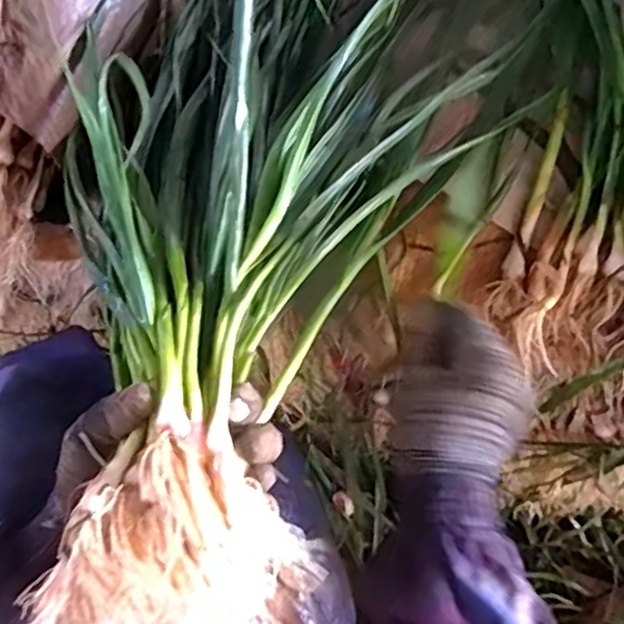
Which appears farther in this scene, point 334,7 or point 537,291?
point 334,7

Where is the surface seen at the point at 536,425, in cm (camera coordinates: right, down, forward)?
(17.2, 8.8, 51.8)

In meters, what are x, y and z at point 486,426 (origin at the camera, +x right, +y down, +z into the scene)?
(0.092, 0.061, 0.357)

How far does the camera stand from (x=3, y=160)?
505 millimetres

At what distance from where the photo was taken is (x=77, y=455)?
348 millimetres

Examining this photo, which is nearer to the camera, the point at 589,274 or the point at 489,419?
the point at 489,419

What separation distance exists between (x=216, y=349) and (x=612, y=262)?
0.261 metres

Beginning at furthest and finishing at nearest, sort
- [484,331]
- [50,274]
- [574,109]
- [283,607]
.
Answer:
[50,274], [574,109], [484,331], [283,607]

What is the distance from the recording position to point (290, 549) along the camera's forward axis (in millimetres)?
335

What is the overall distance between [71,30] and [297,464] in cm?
40.3

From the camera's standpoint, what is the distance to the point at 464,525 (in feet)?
1.111

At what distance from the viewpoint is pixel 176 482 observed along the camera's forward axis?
0.294m

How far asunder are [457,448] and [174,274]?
185mm

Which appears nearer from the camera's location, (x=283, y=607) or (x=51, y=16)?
(x=283, y=607)

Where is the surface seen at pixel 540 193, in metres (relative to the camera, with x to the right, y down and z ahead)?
(0.152, -0.079, 0.455)

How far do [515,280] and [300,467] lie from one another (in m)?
0.253

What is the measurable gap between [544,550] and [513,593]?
477 mm

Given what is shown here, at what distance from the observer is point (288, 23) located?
51.9 centimetres

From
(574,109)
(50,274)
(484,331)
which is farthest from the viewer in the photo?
(50,274)

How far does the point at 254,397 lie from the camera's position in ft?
1.153

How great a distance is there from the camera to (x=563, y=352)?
0.463 meters

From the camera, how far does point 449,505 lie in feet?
1.124

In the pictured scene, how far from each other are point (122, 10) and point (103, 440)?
0.394 meters
